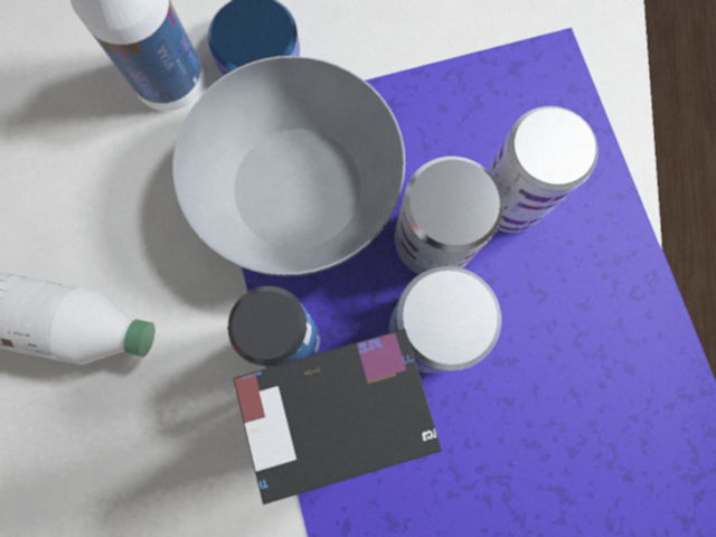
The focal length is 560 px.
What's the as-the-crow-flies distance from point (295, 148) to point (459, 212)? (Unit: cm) ~19.6 centimetres.
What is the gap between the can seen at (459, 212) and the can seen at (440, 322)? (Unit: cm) ~1.1 centimetres.
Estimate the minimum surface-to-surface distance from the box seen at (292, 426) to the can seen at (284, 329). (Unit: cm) ~0.6 centimetres.
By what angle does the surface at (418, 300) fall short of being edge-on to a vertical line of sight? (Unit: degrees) ~90 deg.
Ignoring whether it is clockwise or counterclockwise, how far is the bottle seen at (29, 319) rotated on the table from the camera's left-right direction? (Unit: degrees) ~11 deg.
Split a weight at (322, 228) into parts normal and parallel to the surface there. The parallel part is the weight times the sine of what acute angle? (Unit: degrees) ~0 deg.
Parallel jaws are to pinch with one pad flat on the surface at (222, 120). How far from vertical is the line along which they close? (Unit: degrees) ~60 deg.
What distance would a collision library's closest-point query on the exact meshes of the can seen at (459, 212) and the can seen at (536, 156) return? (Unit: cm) ~1.2 centimetres.
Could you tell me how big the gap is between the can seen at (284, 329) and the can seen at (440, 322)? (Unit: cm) ~6.2 centimetres.
